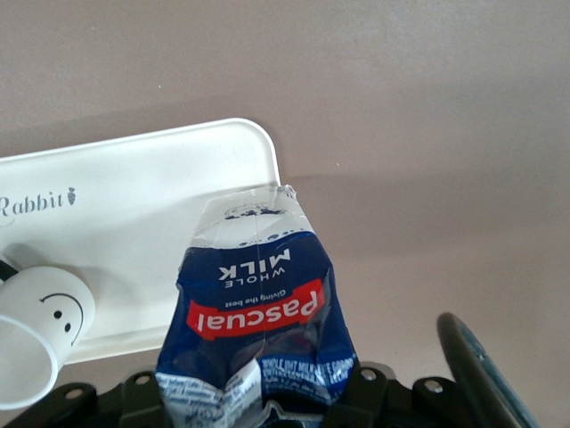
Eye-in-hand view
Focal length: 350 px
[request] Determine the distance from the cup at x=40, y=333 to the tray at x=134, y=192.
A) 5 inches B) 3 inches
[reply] A
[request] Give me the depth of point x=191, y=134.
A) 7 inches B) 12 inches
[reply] B
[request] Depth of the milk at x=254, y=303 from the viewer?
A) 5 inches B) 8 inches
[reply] A
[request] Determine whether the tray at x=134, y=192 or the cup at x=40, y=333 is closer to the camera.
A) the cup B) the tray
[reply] A
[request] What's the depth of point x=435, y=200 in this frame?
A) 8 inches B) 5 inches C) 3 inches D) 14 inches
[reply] D
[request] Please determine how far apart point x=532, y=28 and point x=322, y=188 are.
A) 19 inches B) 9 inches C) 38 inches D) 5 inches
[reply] B
